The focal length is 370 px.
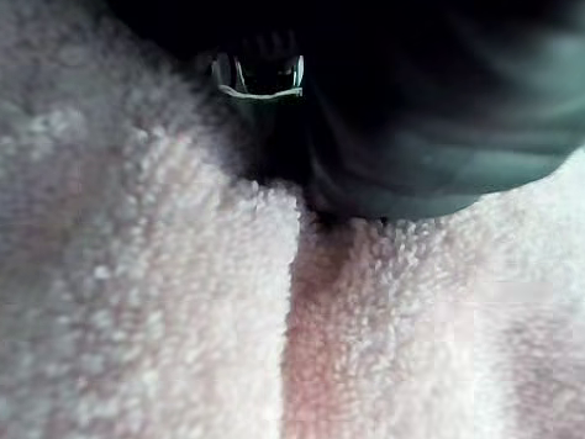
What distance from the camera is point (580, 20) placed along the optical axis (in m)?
0.045

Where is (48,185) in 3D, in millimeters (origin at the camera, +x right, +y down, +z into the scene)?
(-53, -8, 88)

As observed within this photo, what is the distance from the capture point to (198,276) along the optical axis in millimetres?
83

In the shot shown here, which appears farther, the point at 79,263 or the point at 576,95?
the point at 79,263

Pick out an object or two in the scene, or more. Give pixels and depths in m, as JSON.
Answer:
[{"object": "dark covers", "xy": [415, 93], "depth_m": 0.062}, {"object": "cloth", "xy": [167, 339], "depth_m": 0.077}]

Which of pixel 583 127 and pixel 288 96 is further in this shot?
pixel 288 96

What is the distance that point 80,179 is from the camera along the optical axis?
0.286 feet

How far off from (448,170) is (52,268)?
3.25 inches

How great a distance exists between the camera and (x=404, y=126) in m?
0.068

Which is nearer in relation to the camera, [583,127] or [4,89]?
[583,127]

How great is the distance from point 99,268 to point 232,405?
3.8cm

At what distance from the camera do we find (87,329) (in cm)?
7.4

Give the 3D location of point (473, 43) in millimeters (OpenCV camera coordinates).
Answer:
(26, -25, 51)

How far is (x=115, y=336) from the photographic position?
74mm

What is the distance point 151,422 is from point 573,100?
0.299ft

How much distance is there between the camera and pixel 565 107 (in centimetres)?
5.9

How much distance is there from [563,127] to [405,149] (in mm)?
28

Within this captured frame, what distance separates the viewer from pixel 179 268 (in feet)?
0.272
